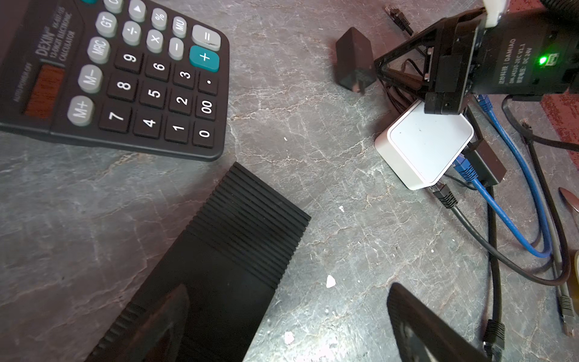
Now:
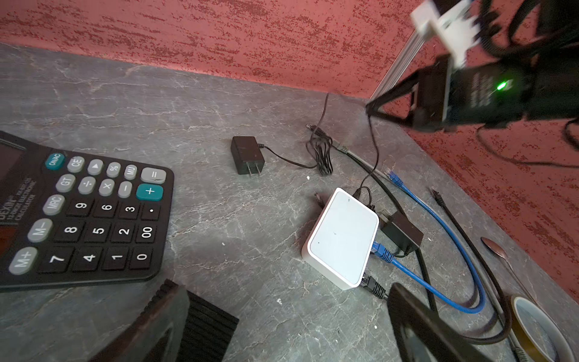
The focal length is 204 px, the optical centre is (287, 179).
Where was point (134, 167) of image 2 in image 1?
[183, 22]
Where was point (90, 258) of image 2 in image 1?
[150, 123]
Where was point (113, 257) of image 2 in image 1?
[174, 127]
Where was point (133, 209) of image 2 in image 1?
[188, 76]
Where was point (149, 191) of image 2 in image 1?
[204, 57]
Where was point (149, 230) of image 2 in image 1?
[209, 105]
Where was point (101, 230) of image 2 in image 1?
[157, 93]
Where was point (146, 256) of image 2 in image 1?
[208, 134]
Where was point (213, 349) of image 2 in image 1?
[286, 240]
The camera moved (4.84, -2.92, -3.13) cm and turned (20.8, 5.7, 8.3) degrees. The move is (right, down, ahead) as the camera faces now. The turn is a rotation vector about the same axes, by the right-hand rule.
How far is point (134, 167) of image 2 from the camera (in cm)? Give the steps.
In image 1: (183, 22)
Lens distortion: small, but non-square pixels can throw off triangulation
Estimated depth ≈ 21.7 cm
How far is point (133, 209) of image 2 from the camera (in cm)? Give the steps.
In image 1: (188, 76)
Lens distortion: small, but non-square pixels can throw off triangulation
Estimated depth ≈ 19.2 cm
